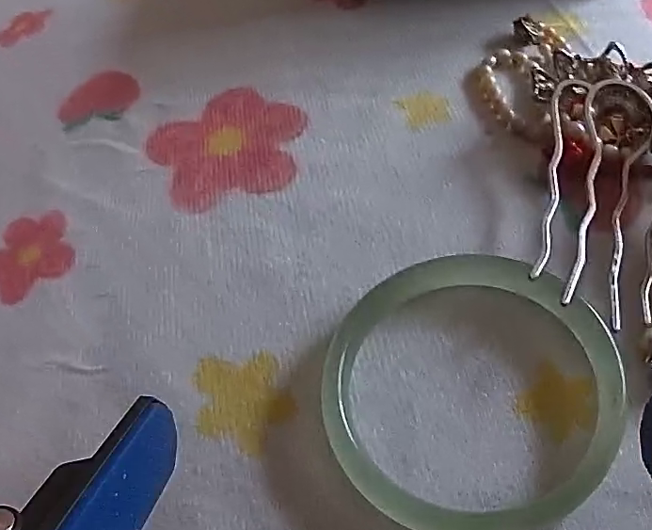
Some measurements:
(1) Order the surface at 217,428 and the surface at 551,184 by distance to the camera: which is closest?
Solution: The surface at 217,428
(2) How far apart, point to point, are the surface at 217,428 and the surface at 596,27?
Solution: Roughly 0.211 metres
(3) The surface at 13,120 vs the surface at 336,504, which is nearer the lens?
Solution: The surface at 336,504
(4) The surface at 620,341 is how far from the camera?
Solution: Roughly 0.133 metres
